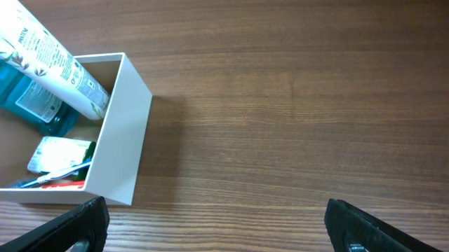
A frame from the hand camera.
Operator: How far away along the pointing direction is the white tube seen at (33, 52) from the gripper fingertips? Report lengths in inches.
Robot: That'd be 6.9 inches.
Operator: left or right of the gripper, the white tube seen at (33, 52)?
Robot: Left.
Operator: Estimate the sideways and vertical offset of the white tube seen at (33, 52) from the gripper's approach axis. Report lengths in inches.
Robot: Move 7.9 inches left and 1.7 inches up.
